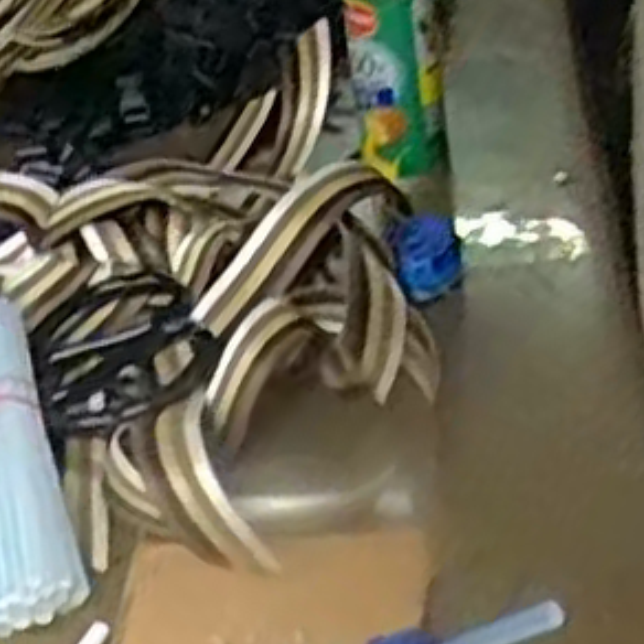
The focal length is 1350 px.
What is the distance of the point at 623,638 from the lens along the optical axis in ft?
1.693

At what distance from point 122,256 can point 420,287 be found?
0.521 ft

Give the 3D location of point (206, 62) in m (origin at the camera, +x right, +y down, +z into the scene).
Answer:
(-0.078, -0.173, 0.895)

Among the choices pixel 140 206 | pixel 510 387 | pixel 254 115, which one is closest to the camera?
pixel 510 387

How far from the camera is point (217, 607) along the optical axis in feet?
1.792

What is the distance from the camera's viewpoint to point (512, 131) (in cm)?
85.5

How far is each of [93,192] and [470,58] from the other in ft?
0.975

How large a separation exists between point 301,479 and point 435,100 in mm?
276

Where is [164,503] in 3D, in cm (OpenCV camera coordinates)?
(-6.6, 7.6, 56.4)

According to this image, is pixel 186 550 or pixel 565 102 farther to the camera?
pixel 565 102

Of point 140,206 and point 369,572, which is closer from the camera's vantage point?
point 369,572

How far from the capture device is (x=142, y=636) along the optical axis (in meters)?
0.539

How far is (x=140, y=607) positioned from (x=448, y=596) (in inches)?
4.93

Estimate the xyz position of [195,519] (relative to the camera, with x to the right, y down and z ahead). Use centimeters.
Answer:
(-5.2, 8.1, 56.0)

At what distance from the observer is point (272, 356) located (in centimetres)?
63.9

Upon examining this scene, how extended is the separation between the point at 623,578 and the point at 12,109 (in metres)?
0.552

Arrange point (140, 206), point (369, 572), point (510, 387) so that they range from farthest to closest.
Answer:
point (140, 206)
point (510, 387)
point (369, 572)

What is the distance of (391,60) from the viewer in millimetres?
760

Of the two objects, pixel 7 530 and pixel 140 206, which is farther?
pixel 140 206

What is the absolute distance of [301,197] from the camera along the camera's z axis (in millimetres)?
706

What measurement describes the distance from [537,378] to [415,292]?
7.9 centimetres

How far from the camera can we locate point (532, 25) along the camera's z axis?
91.0 cm

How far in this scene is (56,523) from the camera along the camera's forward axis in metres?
0.569
